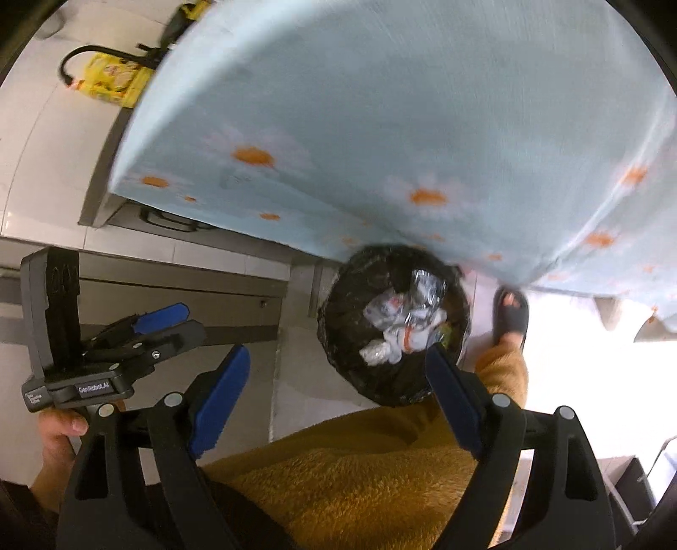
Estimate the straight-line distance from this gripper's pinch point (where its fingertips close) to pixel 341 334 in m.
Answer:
0.323

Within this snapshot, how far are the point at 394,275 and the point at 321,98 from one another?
1.400ft

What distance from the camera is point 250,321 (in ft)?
3.281

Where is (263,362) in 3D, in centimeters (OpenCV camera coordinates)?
(-32.0, 36.4, 108.6)

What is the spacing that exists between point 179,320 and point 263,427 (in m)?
1.178

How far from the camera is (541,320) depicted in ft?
1.784

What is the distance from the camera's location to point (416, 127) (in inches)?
2.93

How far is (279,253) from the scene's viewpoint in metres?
1.075

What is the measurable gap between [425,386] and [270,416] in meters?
1.087

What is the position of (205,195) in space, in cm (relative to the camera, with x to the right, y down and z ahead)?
(-10.8, -7.1, 18.9)

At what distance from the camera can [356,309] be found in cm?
46.9

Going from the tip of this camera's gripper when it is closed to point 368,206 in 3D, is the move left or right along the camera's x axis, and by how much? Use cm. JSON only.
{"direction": "right", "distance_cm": 2.2}

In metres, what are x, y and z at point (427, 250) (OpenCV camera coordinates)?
(0.127, -0.041, 0.339)

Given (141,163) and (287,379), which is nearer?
(141,163)

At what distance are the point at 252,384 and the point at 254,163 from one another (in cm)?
110.7

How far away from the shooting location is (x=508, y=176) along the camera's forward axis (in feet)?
0.282

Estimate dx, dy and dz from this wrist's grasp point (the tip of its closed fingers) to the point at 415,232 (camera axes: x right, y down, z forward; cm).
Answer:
(6.9, -7.9, 9.0)

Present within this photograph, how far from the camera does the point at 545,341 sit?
1.751ft

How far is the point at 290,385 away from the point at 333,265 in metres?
0.579

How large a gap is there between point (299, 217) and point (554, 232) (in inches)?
8.86

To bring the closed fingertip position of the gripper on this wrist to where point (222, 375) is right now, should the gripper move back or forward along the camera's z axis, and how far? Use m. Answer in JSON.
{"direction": "back", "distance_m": 0.045}

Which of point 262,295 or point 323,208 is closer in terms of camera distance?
point 323,208

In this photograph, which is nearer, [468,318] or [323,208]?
[323,208]

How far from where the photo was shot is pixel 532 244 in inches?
6.31

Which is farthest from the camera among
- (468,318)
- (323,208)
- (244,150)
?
(468,318)

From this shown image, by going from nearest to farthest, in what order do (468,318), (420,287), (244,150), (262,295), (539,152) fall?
(539,152) < (244,150) < (468,318) < (420,287) < (262,295)

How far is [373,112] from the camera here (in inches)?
2.80
